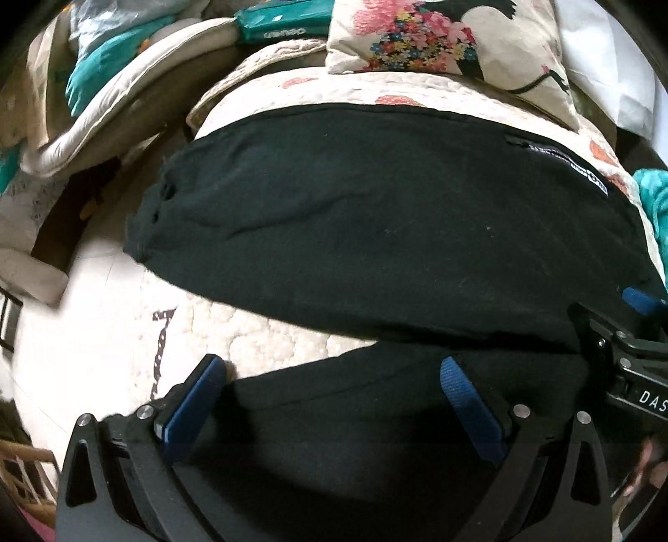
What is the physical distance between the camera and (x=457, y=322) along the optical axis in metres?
0.097

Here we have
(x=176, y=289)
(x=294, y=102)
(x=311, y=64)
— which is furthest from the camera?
(x=311, y=64)

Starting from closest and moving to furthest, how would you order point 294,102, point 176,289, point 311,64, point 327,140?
point 176,289, point 327,140, point 294,102, point 311,64

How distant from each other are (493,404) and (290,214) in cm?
12.8

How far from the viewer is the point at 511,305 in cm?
9.6

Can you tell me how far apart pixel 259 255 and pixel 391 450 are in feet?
0.363

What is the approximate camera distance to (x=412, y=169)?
143mm

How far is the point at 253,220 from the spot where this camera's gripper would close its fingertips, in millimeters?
83

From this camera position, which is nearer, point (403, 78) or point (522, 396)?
point (522, 396)

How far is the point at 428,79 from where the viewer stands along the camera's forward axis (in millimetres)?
221

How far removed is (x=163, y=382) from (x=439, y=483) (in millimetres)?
149

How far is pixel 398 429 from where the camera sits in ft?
0.299

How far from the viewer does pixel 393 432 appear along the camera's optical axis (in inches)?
3.57

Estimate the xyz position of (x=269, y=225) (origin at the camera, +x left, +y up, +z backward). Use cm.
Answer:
(3.5, 3.0, -13.4)

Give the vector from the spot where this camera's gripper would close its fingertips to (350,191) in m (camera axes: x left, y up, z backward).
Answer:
(-0.009, 0.085, -0.008)

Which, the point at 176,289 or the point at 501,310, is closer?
the point at 501,310

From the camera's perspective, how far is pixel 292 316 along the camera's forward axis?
4.57 inches

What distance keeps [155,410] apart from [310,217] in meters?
0.115

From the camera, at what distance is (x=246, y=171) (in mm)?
156

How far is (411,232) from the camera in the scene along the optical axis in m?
0.123

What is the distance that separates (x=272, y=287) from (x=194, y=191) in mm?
105

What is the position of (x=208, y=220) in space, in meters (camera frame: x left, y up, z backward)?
(0.078, 0.038, -0.144)

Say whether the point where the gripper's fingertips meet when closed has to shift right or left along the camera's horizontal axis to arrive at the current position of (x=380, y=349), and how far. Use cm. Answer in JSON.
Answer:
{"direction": "right", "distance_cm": 2.0}

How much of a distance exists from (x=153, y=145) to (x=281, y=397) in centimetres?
124.4

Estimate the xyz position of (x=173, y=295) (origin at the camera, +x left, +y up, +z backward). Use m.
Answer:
(0.099, -0.009, -0.136)

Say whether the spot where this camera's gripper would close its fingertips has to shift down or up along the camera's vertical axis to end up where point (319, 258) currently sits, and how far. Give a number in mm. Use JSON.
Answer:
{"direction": "up", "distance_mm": 45}

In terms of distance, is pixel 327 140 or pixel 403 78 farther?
pixel 403 78
